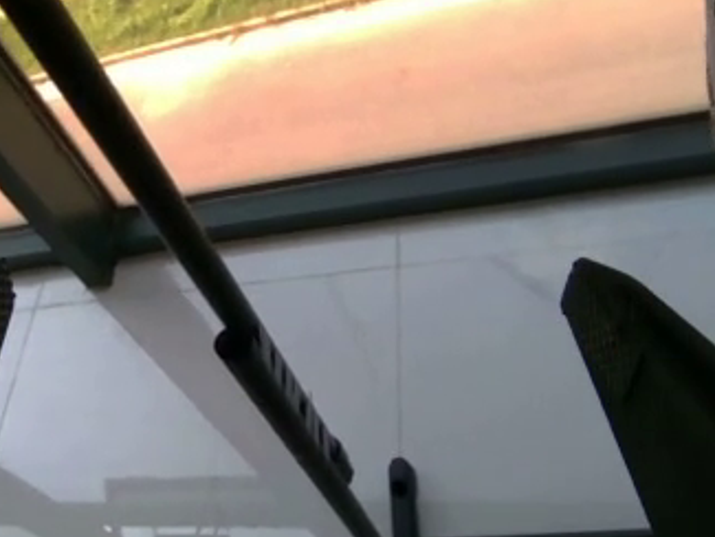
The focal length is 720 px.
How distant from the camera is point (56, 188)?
1060 mm

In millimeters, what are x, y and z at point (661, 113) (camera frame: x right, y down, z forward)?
(434, -225, 1159)

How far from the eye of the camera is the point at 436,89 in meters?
1.17

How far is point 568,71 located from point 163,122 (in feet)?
2.10

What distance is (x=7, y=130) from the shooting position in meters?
0.96

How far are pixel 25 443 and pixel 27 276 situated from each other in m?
0.33

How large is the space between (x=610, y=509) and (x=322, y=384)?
392 millimetres

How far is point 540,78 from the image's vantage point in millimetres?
1156

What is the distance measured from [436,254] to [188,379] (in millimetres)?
417

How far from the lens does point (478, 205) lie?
1.14m

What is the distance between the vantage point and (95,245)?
115.0cm

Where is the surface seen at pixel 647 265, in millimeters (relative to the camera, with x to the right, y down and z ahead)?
(379, -3, 1045)

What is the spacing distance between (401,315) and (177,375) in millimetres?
349

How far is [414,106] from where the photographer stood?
1.19 m

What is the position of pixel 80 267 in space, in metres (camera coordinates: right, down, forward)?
(-0.457, -0.003, 1.132)

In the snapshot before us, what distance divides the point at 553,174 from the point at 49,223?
760mm

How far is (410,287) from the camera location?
108.7 cm

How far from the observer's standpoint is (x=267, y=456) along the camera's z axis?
997mm
